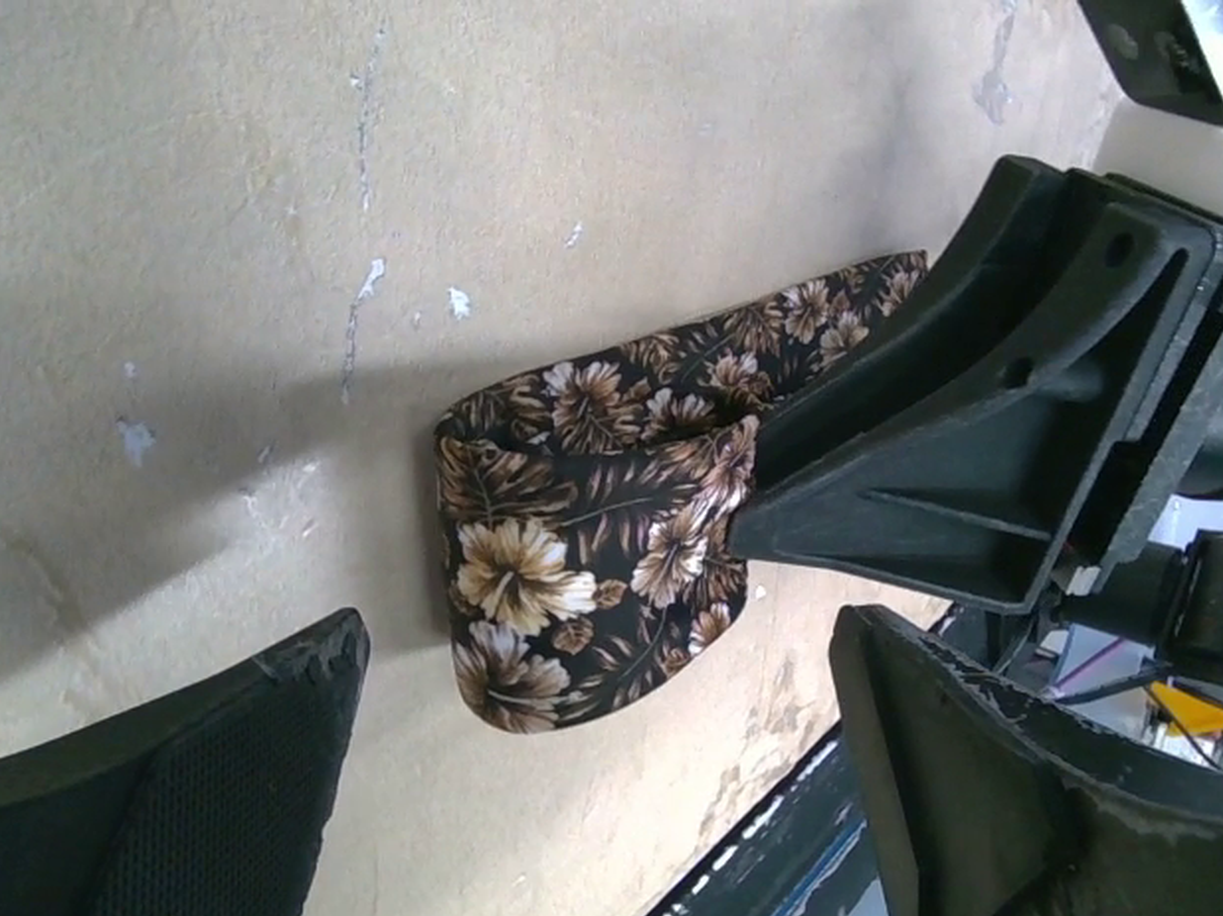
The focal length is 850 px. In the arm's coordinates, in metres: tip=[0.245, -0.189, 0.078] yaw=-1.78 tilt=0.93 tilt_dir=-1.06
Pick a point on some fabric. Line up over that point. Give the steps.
Fabric: at (608, 489)
Spot straight below the gripper: (503, 576)
Offset right in the image ~ 0.020 m
Offset up in the image ~ 0.017 m
Image right, in the arm's axes = (cos(yaw), sin(yaw)) = (cos(-1.78), sin(-1.78)) = (-0.208, -0.978)
Image up, in the arm's axes = (-sin(yaw), cos(yaw)) = (0.978, -0.208)
Move = offset right * image right + offset up * image up = 0.020 * (-0.208, -0.978) + 0.017 * (0.978, -0.208) = (0.012, -0.023) m
New position = tip + move = (0.245, -0.189) + (0.012, -0.023) = (0.257, -0.212) m
Distance to move = sqrt(0.012**2 + (-0.023)**2) = 0.026 m
Already lined up (within 0.02 m)? 0.026 >= 0.02, so no
